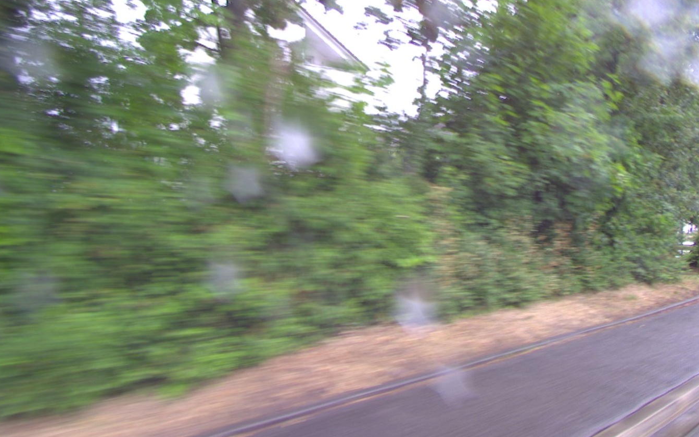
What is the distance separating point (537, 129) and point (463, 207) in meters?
1.77

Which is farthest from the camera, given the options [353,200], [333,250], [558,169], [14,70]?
[558,169]

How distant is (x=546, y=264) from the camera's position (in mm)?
7437

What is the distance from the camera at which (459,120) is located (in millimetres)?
7904

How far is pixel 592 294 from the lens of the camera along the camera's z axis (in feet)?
27.3

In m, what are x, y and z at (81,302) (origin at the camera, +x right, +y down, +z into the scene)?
(-1.91, 0.58, 3.71)

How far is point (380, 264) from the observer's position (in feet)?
18.2

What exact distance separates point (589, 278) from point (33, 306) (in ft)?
25.3

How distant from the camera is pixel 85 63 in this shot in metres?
3.77

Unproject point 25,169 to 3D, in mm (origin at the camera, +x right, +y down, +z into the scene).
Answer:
(-2097, -308, 3388)

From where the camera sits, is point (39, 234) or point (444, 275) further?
point (444, 275)

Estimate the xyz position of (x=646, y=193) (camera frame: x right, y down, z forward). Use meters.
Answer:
(5.47, -0.44, 9.43)

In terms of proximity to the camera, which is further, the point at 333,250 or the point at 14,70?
the point at 333,250

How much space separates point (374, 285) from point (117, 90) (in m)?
2.89

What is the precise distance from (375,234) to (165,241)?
10.3 ft

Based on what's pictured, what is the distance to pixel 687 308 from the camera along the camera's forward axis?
8399mm

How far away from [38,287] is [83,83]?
147cm

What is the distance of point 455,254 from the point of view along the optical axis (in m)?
6.25

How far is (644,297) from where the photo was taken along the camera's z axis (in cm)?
864

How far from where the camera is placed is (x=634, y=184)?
8733 mm

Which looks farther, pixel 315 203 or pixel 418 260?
pixel 418 260

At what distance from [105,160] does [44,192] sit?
54 cm

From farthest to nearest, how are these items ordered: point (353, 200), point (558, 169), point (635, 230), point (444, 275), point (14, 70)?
point (635, 230), point (558, 169), point (444, 275), point (353, 200), point (14, 70)
